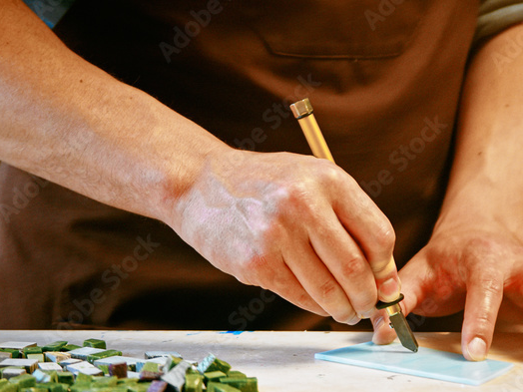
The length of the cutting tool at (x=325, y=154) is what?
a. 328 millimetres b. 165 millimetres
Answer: b.
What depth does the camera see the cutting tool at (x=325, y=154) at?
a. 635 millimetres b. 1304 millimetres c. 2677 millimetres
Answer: a.
